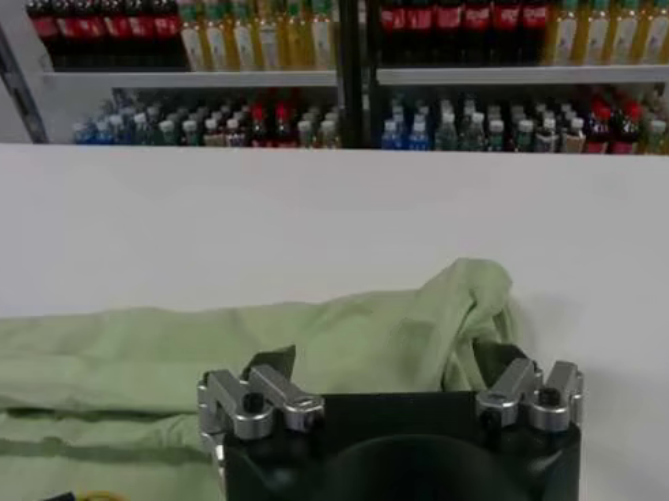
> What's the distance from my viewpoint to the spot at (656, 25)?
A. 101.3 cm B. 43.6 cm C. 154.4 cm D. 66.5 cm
A
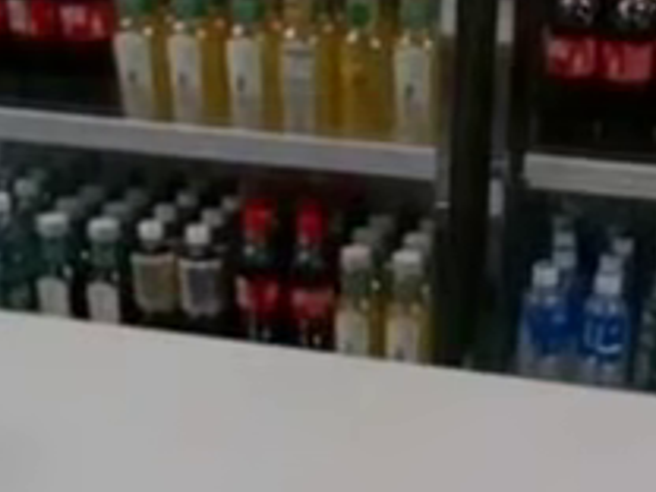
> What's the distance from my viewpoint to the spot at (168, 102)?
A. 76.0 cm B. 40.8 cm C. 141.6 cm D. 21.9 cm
C
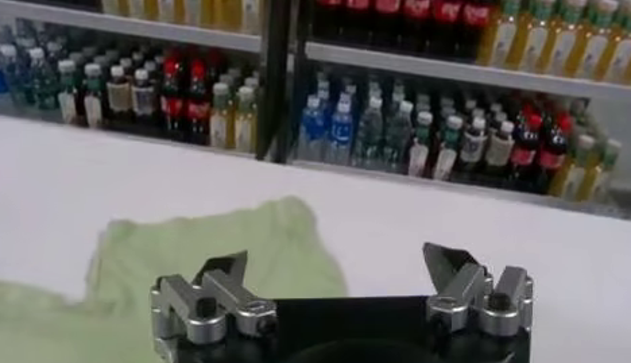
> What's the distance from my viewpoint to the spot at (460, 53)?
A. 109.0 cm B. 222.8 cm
A
